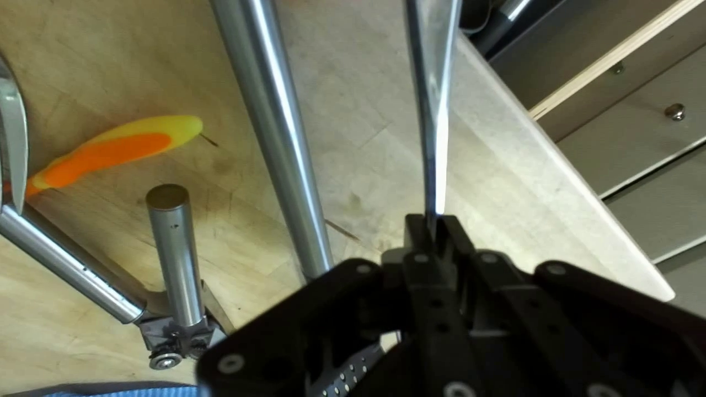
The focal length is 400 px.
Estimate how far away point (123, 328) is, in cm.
31.3
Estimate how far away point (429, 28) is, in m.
0.116
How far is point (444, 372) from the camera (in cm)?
7.3
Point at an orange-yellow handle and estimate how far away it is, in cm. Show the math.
Location: (116, 149)
Endpoints: (105, 131), (117, 165)
Size in the image = sqrt((117 - 105)^2 + (165 - 131)^2) = 36 px
Actual size: about 1.6 cm
Depth = focal length * actual size / size in the image = 400 * 1.6 / 36 = 17.8 cm
